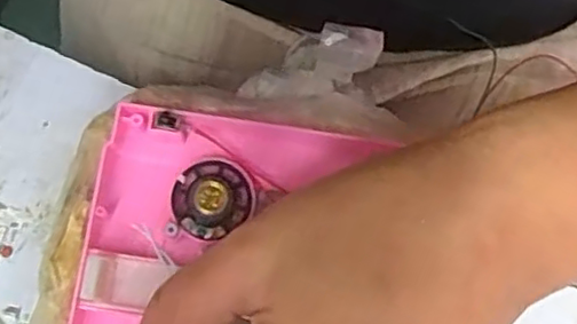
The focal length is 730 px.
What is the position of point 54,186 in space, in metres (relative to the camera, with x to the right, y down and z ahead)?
(-0.096, 0.010, 0.293)

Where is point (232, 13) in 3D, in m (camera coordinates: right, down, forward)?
(-0.030, -0.079, 0.388)

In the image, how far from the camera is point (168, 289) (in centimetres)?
20.7

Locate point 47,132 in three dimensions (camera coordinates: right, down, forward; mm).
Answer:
(-101, -12, 299)

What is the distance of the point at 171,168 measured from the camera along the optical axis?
265 mm

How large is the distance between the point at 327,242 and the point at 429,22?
20.3 cm

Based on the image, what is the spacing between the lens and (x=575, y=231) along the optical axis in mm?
203

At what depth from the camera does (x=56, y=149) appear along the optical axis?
29.7cm

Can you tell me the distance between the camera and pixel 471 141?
20.3 centimetres

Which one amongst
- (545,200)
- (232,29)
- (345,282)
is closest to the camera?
(345,282)

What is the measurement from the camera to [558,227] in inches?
7.90

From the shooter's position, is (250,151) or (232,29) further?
(232,29)

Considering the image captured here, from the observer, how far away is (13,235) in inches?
11.30

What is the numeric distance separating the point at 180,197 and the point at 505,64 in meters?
0.196

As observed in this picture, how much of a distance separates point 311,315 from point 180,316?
0.157 ft

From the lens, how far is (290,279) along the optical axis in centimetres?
18.4

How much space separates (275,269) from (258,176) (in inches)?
3.10

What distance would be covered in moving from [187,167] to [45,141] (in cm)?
7.3

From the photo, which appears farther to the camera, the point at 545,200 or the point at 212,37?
the point at 212,37

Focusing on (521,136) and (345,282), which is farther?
(521,136)

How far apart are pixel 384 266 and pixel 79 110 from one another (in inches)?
6.80

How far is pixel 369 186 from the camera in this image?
0.194 metres

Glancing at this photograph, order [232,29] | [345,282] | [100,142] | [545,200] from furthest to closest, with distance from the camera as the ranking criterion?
[232,29]
[100,142]
[545,200]
[345,282]
